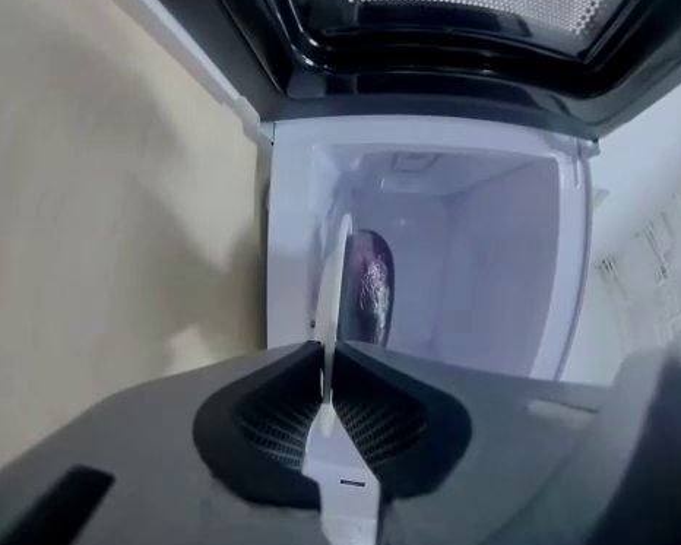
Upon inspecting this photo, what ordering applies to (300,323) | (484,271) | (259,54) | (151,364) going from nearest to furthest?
(259,54) → (151,364) → (300,323) → (484,271)

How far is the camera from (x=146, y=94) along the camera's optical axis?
62 millimetres

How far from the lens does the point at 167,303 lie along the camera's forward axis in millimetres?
104

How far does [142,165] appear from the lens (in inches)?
2.91

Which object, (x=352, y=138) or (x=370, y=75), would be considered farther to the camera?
(x=352, y=138)

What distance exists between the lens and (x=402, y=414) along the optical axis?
73mm

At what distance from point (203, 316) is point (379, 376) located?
0.388 feet

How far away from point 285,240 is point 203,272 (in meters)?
0.061

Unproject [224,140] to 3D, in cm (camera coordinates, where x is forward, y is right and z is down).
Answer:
(12.2, -8.0, -8.8)

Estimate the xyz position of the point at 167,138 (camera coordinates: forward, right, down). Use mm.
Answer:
(82, -91, -67)

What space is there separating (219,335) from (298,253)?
3.38 inches

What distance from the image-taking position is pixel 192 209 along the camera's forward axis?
11.1 cm

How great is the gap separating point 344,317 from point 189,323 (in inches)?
3.97

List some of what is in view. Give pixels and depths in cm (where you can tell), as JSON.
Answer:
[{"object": "eggplant", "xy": [370, 287], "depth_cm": 15.1}, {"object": "plate", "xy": [335, 290]}]

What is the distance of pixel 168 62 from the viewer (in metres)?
0.063

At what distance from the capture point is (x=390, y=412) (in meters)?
0.077

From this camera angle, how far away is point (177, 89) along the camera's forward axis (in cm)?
7.6

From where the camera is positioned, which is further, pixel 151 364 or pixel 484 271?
pixel 484 271
